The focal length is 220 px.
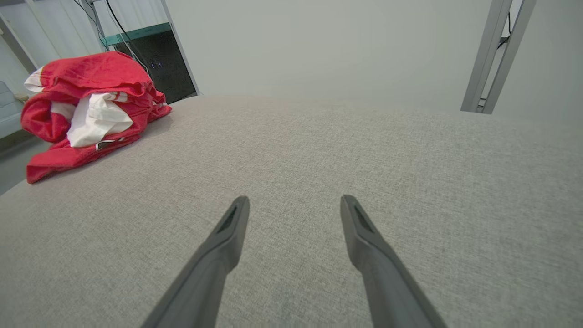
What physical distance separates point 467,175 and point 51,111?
0.52 m

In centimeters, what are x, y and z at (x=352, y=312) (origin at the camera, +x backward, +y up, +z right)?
(-11.8, -8.0, 3.3)

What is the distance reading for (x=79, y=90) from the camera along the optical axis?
29.9 cm

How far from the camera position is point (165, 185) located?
0.24 meters

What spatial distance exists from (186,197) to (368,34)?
0.53 metres

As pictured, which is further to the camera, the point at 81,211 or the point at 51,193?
the point at 51,193

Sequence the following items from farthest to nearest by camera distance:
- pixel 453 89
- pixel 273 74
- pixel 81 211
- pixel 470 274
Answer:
1. pixel 273 74
2. pixel 453 89
3. pixel 81 211
4. pixel 470 274

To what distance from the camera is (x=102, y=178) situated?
28.6 centimetres

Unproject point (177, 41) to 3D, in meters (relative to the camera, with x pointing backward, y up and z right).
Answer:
(-0.837, 0.456, -0.424)

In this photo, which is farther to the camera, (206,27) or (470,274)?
(206,27)

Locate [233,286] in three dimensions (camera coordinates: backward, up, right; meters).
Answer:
(-0.140, -0.078, -0.035)

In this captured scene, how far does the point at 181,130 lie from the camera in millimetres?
361

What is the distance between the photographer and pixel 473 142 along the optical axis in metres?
0.22

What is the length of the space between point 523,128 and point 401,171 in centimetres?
16.6

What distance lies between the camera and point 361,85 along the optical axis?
590 mm

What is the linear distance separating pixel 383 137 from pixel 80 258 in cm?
30.8

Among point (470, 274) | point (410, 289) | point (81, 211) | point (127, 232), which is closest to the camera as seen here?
point (410, 289)

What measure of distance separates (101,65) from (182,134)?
0.15 m

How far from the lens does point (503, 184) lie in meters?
0.17

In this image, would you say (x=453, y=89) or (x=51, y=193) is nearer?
(x=51, y=193)

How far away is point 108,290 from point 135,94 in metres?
0.27

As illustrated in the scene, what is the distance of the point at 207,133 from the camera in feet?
1.09

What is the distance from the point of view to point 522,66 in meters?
0.41
